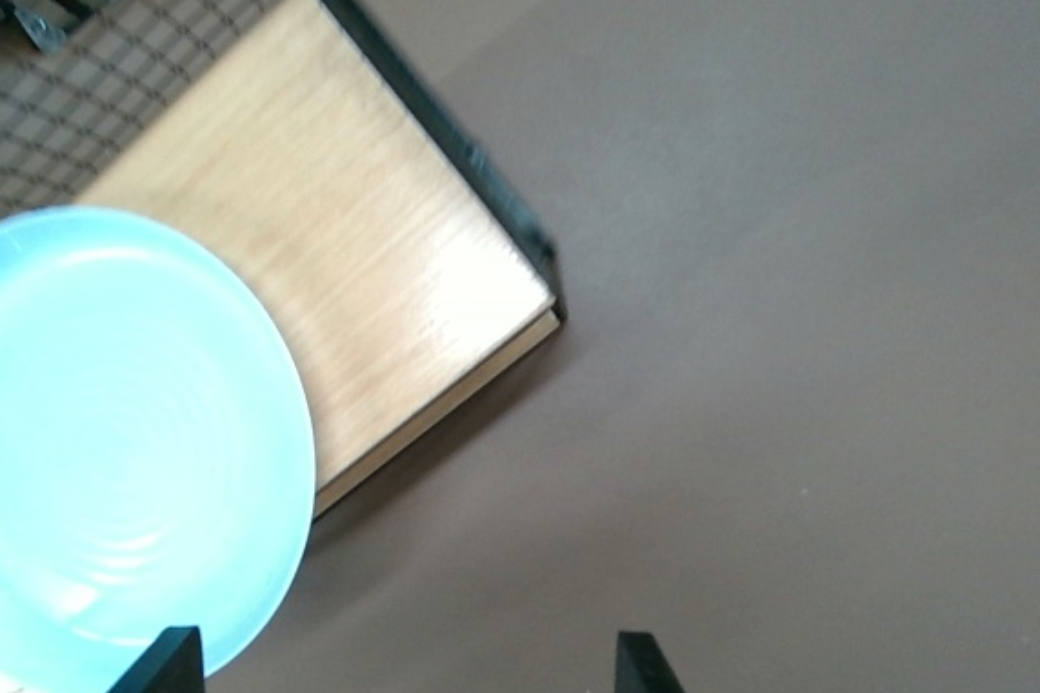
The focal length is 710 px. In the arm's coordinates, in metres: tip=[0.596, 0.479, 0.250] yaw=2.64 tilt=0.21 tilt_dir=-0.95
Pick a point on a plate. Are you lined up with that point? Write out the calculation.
Plate: at (97, 473)
Where the gripper would land: (522, 481)
Error right in the image ≈ -0.153 m
Error up in the image ≈ 0.027 m
Image right, in the arm's axes = (cos(yaw), sin(yaw)) = (cos(2.64), sin(2.64)) = (-0.877, 0.481)
Image up, in the arm's axes = (-sin(yaw), cos(yaw)) = (-0.481, -0.877)
Move = error right × image right + error up × image up = -0.153 × (-0.877, 0.481) + 0.027 × (-0.481, -0.877) = (0.121, -0.097) m
Goal = tip + move = (0.596, 0.479) + (0.121, -0.097) = (0.717, 0.382) m
Distance to move = √(0.121² + (-0.097)²) = 0.155 m
Lined up (within 0.02 m)? 0.155 ≥ 0.02, so no
